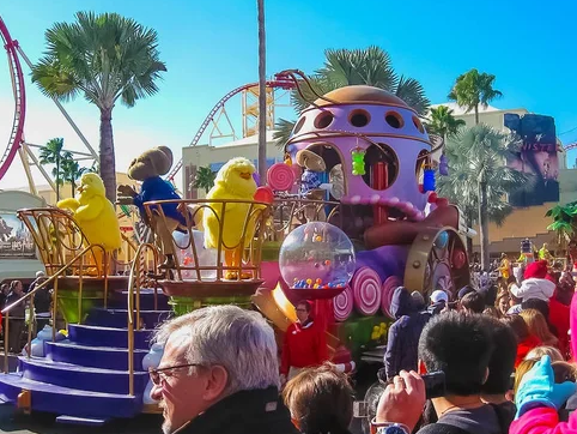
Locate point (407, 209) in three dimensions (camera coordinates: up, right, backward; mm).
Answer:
(120, 1835, -10163)

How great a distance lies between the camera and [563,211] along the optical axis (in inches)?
950

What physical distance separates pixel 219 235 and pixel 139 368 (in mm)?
1554

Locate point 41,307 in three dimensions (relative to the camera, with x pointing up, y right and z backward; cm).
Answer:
(-169, -462, -1237)

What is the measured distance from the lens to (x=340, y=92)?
10.4 m

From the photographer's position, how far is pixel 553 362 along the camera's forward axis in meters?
2.77

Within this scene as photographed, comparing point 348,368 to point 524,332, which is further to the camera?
point 348,368

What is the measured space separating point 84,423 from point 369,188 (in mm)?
5513

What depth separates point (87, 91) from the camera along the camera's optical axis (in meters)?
19.2

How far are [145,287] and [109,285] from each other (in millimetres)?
1010

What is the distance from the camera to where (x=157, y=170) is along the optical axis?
7670 millimetres

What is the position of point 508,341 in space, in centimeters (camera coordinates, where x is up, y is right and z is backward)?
(-44, 78, -234)

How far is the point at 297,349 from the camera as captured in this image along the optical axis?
5899 mm

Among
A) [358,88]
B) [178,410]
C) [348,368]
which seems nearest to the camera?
[178,410]

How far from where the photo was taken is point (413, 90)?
20.8 m

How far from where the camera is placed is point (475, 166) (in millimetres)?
37033

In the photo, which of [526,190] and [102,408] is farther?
[526,190]

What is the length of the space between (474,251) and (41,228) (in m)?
41.2

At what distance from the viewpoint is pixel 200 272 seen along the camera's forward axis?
7.29 metres

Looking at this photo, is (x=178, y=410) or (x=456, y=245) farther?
(x=456, y=245)

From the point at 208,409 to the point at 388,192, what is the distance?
8.57 meters

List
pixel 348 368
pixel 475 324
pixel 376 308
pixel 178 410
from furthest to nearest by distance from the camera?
1. pixel 376 308
2. pixel 348 368
3. pixel 475 324
4. pixel 178 410

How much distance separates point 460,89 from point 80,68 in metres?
26.0
